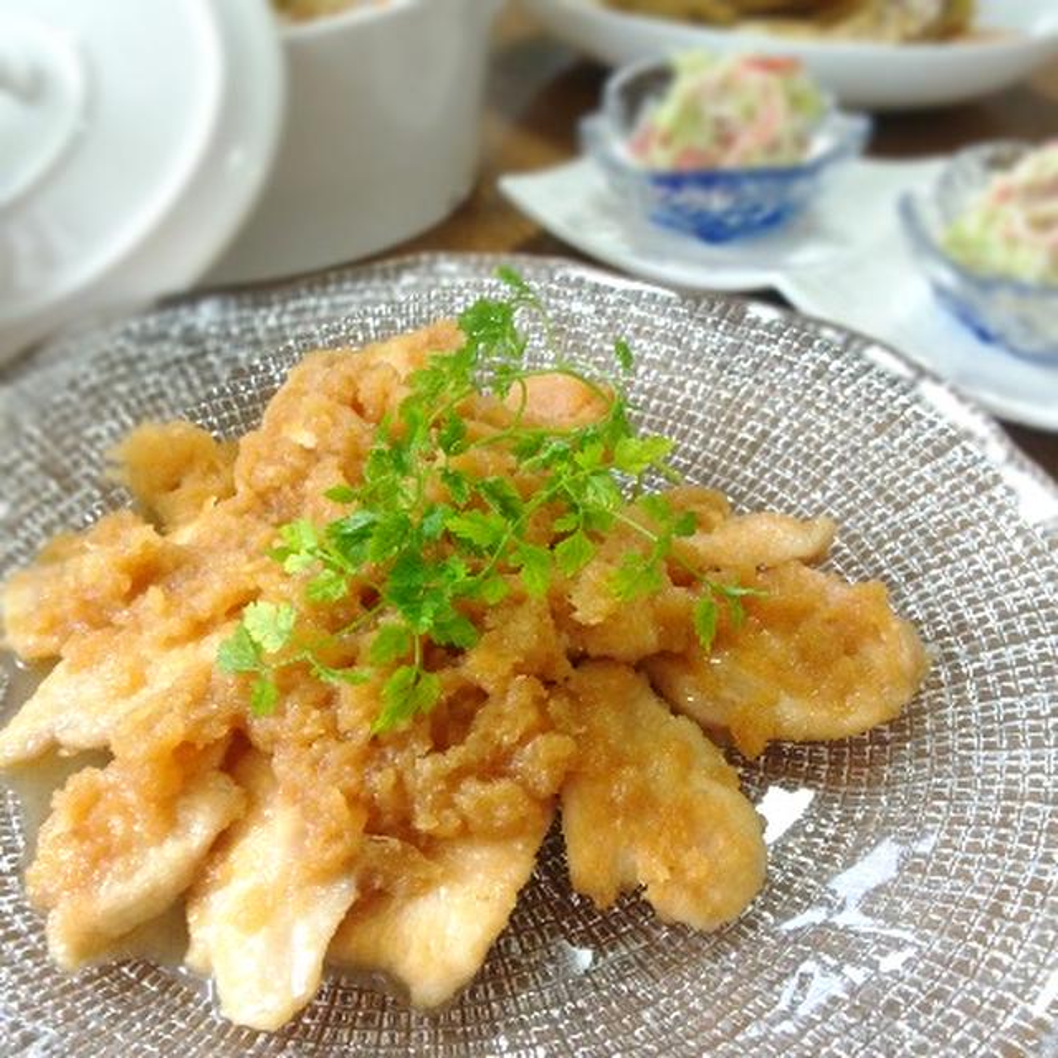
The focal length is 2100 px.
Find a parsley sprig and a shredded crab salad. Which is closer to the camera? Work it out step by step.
Parsley sprig: pixel (471, 521), depth ≈ 41.1 cm
Shredded crab salad: pixel (729, 114), depth ≈ 65.5 cm
Compare the depths: 41.1 < 65.5
Answer: parsley sprig
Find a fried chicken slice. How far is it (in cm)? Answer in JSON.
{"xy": [797, 662], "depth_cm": 43.4}
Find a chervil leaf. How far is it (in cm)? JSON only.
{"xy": [405, 698], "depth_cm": 40.3}
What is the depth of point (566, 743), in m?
0.408
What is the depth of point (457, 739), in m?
0.413
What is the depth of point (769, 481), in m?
0.482
